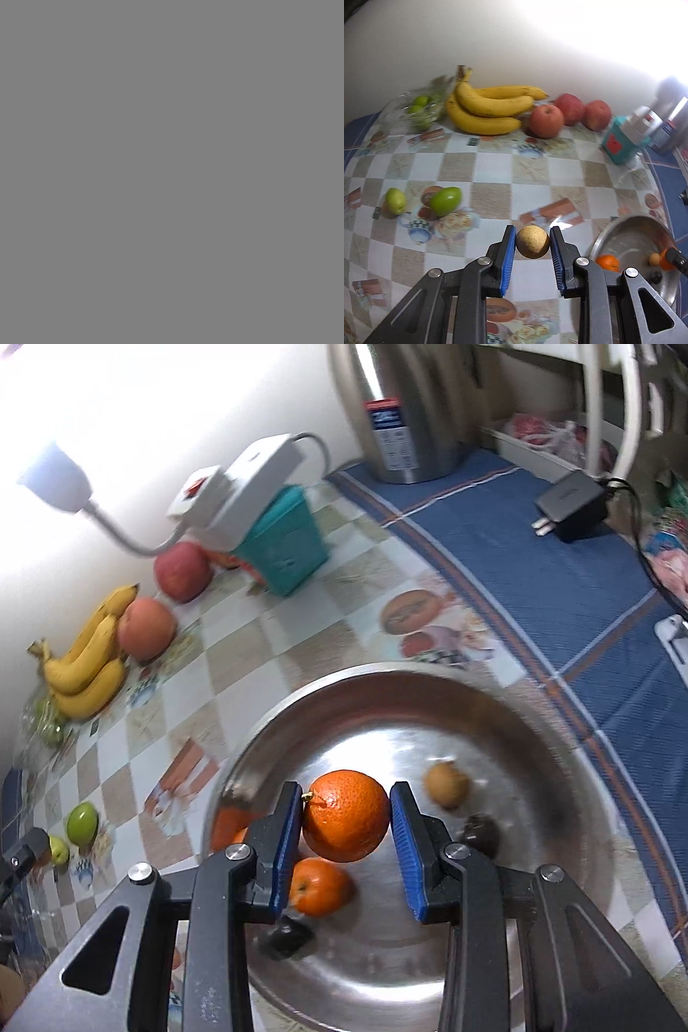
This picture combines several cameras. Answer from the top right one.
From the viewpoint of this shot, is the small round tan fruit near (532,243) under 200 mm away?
Yes
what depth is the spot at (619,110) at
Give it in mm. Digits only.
410
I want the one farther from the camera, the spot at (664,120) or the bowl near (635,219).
spot at (664,120)
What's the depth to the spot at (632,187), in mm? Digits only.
289
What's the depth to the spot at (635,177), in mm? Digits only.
305
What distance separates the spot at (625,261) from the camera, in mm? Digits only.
205
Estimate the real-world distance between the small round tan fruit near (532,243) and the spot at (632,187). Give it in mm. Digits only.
306
